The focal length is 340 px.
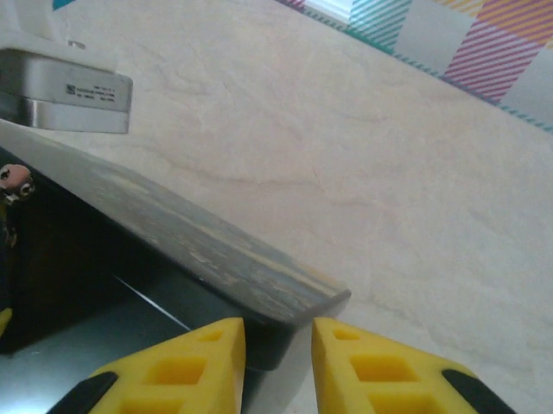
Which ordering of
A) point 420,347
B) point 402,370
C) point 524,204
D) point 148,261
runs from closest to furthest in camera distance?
1. point 402,370
2. point 148,261
3. point 420,347
4. point 524,204

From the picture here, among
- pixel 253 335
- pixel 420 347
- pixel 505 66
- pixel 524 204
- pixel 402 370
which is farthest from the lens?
pixel 505 66

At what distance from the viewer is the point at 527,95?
17.85 inches

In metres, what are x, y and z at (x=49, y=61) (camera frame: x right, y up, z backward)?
(-0.074, 0.049, -0.111)

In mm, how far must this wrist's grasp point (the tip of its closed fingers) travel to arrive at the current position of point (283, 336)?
2

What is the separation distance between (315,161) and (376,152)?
0.08 m

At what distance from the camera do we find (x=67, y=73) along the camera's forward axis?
117 mm

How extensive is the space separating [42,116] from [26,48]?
2.1cm

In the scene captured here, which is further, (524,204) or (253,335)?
(524,204)

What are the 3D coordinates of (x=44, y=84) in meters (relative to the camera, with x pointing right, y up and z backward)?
(-0.075, 0.041, -0.111)

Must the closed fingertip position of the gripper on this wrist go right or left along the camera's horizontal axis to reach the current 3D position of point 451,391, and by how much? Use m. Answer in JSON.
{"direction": "right", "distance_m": 0.028}

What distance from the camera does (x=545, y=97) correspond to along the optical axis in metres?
0.44

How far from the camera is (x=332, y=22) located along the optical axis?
563 millimetres

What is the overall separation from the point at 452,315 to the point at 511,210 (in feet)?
0.51

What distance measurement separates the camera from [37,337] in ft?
0.43

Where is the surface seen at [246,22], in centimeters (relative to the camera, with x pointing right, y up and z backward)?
(-4.2, 30.0, -54.5)

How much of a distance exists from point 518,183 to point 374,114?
0.633ft

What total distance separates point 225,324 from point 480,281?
0.35 meters

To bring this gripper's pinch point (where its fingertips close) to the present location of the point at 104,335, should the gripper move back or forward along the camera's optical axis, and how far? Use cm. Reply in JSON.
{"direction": "forward", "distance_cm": 3.3}

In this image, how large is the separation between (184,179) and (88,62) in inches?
10.85

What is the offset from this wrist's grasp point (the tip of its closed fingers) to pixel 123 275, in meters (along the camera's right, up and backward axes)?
(-0.055, 0.011, -0.029)

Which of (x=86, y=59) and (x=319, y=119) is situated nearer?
(x=86, y=59)

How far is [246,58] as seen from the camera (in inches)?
19.82

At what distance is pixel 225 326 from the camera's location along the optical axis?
83 millimetres

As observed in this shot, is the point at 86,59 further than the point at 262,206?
No

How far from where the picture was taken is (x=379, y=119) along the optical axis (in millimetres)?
451

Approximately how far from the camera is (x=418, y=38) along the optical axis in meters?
0.50
